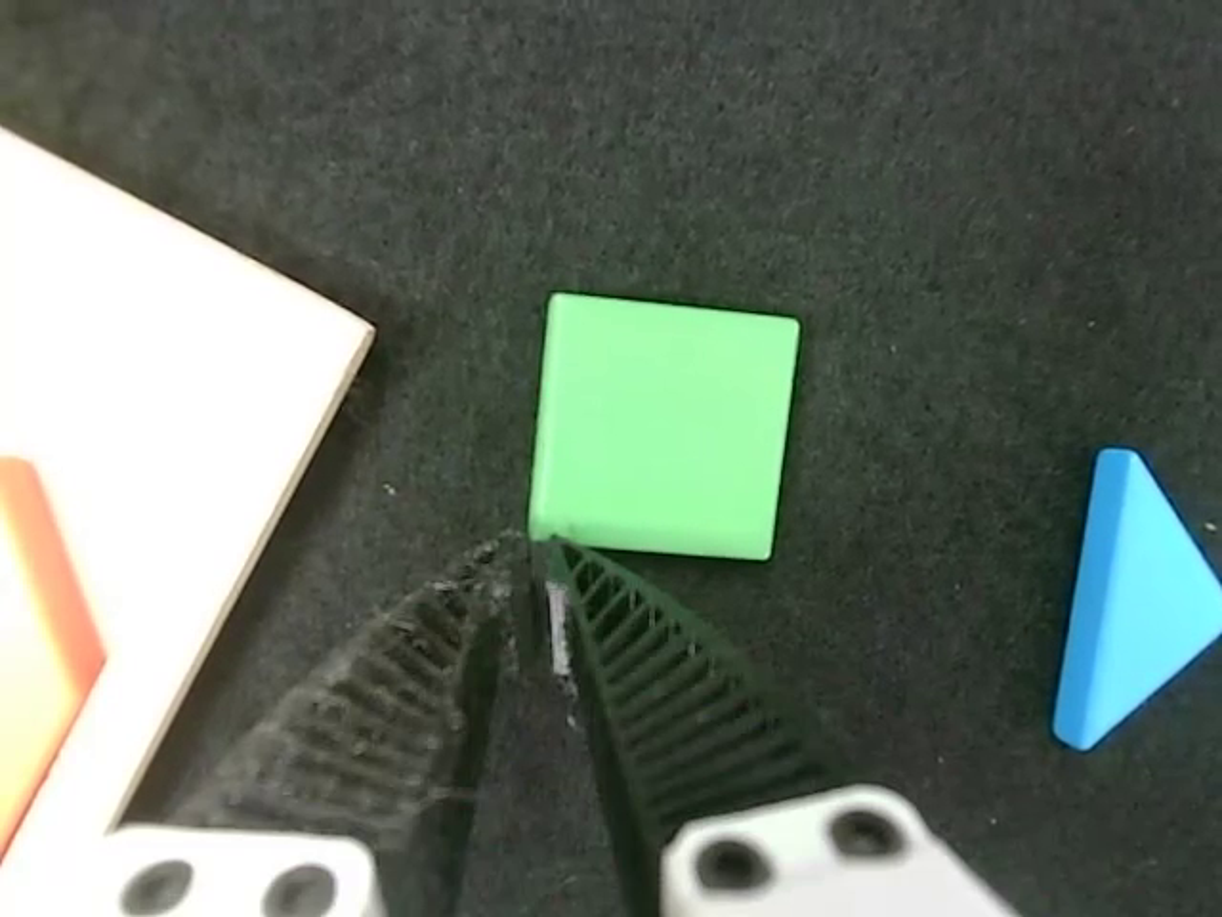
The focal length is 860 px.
the depth at the blue triangle? Measure in centimeters. No need to be exact. Reply in plain English.
Somewhere near 14cm.
Can you estimate how wide the green square actually is? Measure in centimeters. No need to be exact. Reply in plain English.
The green square: about 4cm.
How far is the green square from me, looking through this camera? Measure in centimeters. No need to be exact. Reply in plain English.
Around 13cm.
